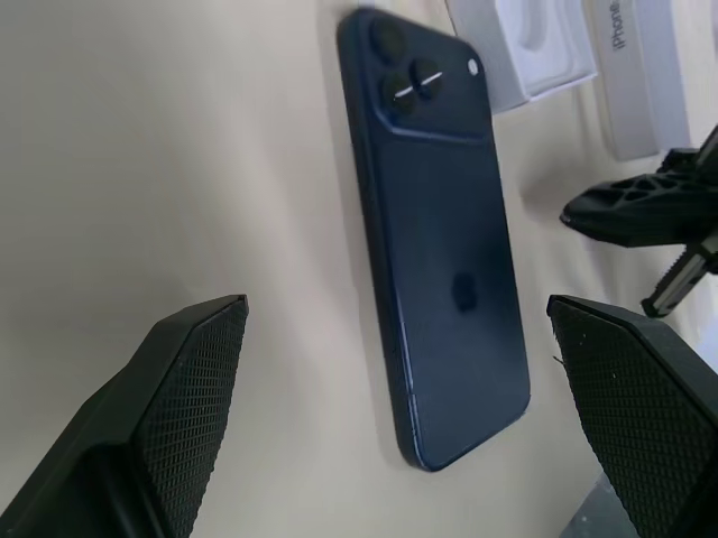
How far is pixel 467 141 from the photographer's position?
181 millimetres

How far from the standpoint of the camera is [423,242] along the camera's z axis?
0.522 feet

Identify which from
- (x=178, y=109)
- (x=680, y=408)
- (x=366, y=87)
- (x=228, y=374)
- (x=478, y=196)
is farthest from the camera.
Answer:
(x=478, y=196)

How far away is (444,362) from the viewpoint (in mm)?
162

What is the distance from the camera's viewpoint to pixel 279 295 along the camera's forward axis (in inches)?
4.98

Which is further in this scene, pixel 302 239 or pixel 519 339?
pixel 519 339

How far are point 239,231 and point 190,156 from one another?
0.023m

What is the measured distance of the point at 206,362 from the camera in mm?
77

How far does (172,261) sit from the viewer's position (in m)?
0.107

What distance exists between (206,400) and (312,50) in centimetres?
11.3

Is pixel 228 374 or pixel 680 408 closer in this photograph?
pixel 680 408

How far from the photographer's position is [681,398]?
0.061 metres

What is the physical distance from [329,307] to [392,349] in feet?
0.092

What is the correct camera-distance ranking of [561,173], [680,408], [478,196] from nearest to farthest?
1. [680,408]
2. [478,196]
3. [561,173]

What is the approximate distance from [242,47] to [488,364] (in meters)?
0.145

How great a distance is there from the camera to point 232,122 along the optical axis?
0.398 ft

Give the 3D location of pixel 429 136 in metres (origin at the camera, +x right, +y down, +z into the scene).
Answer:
(0.026, -0.050, 0.165)

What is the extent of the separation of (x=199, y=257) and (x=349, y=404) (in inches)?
2.62

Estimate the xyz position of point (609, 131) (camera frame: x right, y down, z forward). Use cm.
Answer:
(17.7, -9.8, 30.8)

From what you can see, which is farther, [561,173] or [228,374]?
[561,173]

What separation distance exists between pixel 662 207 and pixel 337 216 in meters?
0.149

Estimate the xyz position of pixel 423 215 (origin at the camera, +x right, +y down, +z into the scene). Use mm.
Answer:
(24, -20, 161)

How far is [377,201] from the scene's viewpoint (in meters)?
0.148
